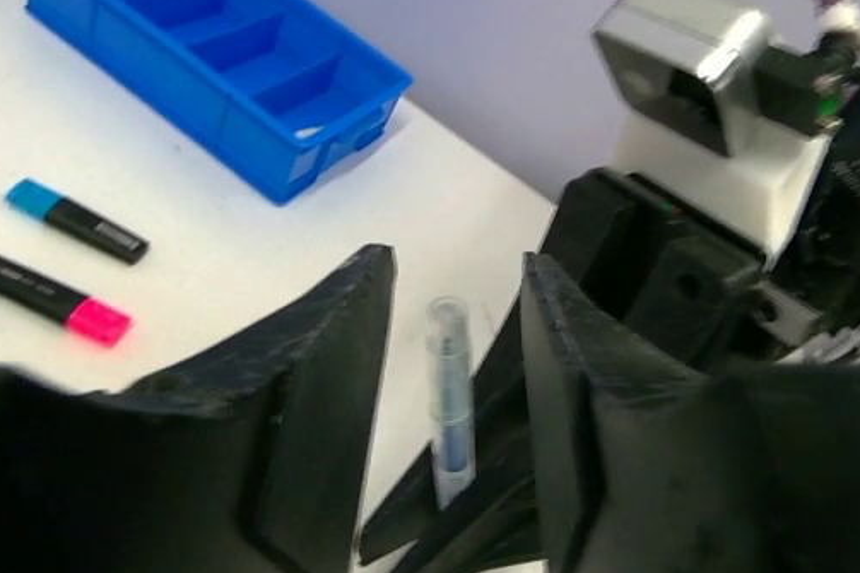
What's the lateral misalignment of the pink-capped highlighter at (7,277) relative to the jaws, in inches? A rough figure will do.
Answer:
Left by 13 in.
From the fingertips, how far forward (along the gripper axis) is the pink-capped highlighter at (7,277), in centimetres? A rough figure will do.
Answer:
Around 16 cm.
